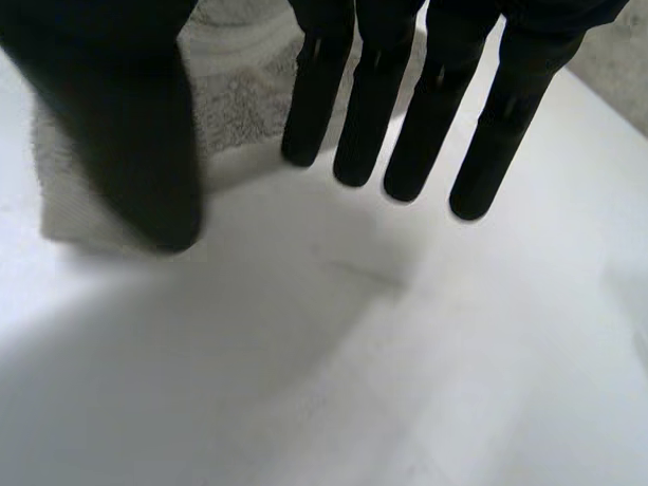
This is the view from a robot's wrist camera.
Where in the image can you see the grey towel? x=236, y=109
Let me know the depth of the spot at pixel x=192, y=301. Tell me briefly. The range from the camera to the spot at pixel x=192, y=301 is 153mm.
